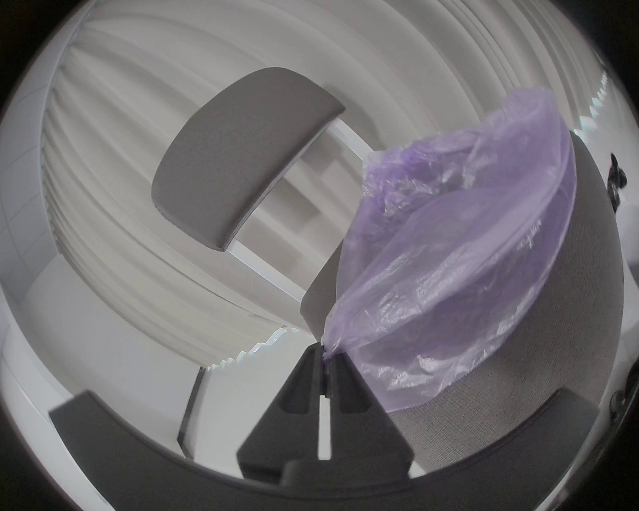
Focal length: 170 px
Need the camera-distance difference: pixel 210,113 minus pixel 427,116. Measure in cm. -14.1 cm
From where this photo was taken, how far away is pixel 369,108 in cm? 33.7 cm
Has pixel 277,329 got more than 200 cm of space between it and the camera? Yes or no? No
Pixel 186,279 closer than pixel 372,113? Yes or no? No
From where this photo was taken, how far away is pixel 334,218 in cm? 56.1 cm
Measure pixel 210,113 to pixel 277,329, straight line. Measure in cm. 118.1 cm
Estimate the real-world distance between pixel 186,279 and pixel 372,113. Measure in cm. 112.0 cm
